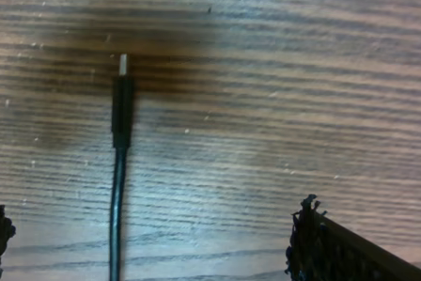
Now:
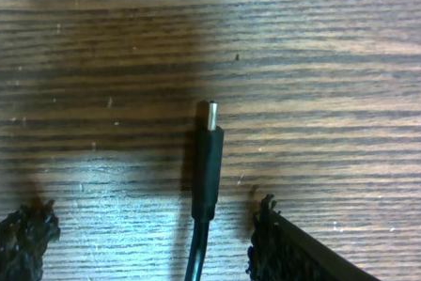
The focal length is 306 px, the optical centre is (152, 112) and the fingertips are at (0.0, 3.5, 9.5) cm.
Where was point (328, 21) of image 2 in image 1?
out of view
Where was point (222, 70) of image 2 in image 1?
[197, 21]
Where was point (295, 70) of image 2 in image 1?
[256, 25]
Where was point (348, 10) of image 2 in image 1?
out of view
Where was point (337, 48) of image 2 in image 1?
[290, 10]
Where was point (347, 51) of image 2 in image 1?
[297, 13]
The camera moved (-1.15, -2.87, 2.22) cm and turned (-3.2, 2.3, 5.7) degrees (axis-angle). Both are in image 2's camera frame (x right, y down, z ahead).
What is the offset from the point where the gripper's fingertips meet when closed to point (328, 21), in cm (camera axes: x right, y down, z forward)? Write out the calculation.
In image 1: out of view, so can't triangulate
Estimated depth ~ 8.2 cm
Right of the camera = (x - centre x) * depth / focal length = (328 - 152) * 8.2 / 306 = 4.7 cm
Down from the camera = (y - centre y) * depth / focal length = (21 - 112) * 8.2 / 306 = -2.4 cm
Offset = (right, down, depth) - fingertips = (4.7, -2.4, 8.2) - (0.0, 3.5, 9.5) = (4.7, -5.9, -1.3) cm
Between the fingers? no
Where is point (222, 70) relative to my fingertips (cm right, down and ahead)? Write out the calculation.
In image 1: (197, 21)
Lens distortion: small
Corrected for the turn = (197, 21) rotated by (3.2, -2.3, -5.7) degrees = (175, -1)
Shift in y = -1 - 70 = -71 px
Pixels from centre = -1 - 112 = -113 px
Depth = (focal length * move down - pixels from centre * move ahead) / shift = (306 * (-2.87) - (-113) * 2.22) / (-71) = (-878.22 - (-250.86)) / (-71) = -627.36 / (-71) = 8.8 cm
Right of the camera = (x - centre x) * depth / focal length = (222 - 152) * 8.8 / 306 = 2.0 cm
Down from the camera = (y - centre y) * depth / focal length = (70 - 112) * 8.8 / 306 = -1.2 cm
Offset = (right, down, depth) - fingertips = (2.0, -1.2, 8.8) - (0.0, 3.5, 9.5) = (2.0, -4.7, -0.7) cm
Between the fingers? no
